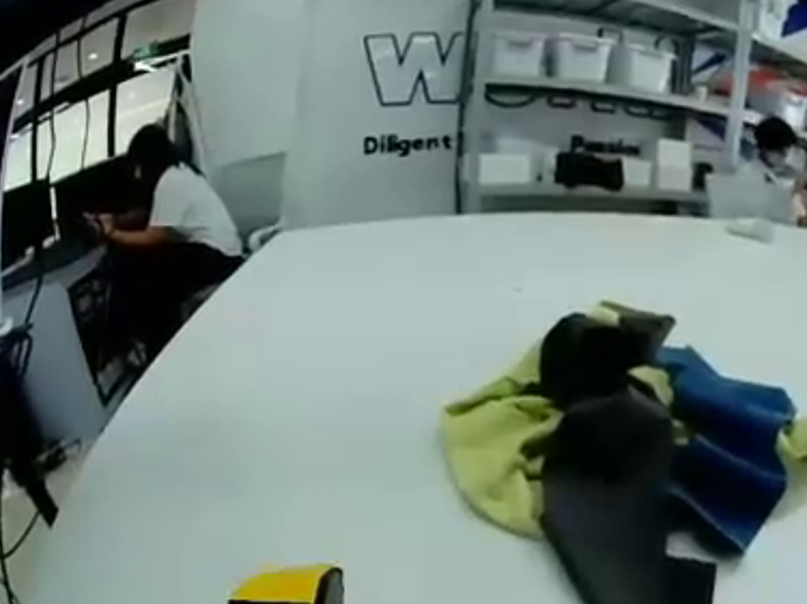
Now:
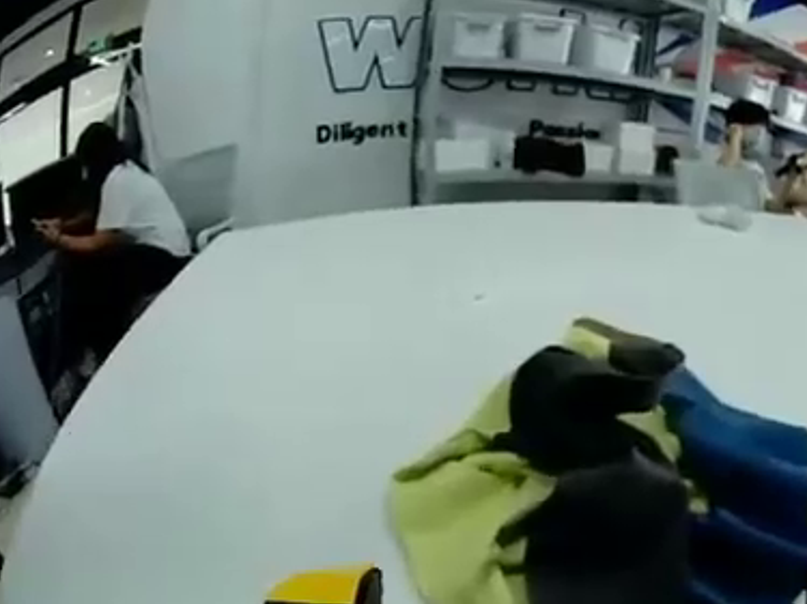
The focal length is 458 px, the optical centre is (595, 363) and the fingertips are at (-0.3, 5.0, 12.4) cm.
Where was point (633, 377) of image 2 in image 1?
[631, 331]
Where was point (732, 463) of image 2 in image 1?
[714, 406]
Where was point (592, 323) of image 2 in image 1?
[613, 304]
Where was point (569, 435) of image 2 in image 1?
[582, 380]
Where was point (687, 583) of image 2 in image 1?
[668, 491]
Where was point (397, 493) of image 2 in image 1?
[446, 420]
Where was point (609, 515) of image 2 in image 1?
[605, 433]
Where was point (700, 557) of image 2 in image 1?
[680, 472]
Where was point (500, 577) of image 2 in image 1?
[522, 477]
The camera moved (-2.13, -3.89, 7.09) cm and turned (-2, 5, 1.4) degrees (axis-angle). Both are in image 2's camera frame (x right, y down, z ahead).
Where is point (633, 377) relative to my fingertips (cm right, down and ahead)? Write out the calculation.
Same point in image 1: (631, 331)
Lens distortion: small
Corrected for the turn = (631, 331) rotated by (2, -5, -1.4) degrees = (590, 315)
Shift in y = 315 - 377 = -62 px
Pixels from centre = 315 - 363 = -48 px
Depth = (focal length × move down - pixels from centre × move ahead) / shift = (458 × (-3.89) - (-48) × 7.09) / (-62) = (-1781.62 - (-340.32)) / (-62) = -1441.3 / (-62) = 23.2 cm
Right of the camera = (x - centre x) × depth / focal length = (633 - 595) × 23.2 / 458 = 1.9 cm
Down from the camera = (y - centre y) × depth / focal length = (377 - 363) × 23.2 / 458 = 0.7 cm
Offset = (right, down, depth) - fingertips = (1.9, 0.7, 23.2) - (-0.3, 5.0, 12.4) = (2.2, -4.3, 10.8) cm
Would the fingertips close on that exact spot? no
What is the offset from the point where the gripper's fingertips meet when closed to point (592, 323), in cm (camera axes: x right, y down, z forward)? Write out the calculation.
Same point in image 1: (613, 304)
Lens distortion: small
Corrected for the turn = (613, 304) rotated by (2, -5, -1.4) degrees = (571, 288)
Shift in y = 288 - 323 = -35 px
Pixels from centre = 288 - 363 = -75 px
Depth = (focal length × move down - pixels from centre × move ahead) / shift = (458 × (-3.89) - (-75) × 7.09) / (-35) = (-1781.62 - (-531.75)) / (-35) = -1249.87 / (-35) = 35.7 cm
Right of the camera = (x - centre x) × depth / focal length = (592 - 595) × 35.7 / 458 = -0.2 cm
Down from the camera = (y - centre y) × depth / focal length = (323 - 363) × 35.7 / 458 = -3.1 cm
Offset = (right, down, depth) - fingertips = (-0.2, -3.1, 35.7) - (-0.3, 5.0, 12.4) = (0.1, -8.1, 23.3) cm
Would the fingertips close on that exact spot? no
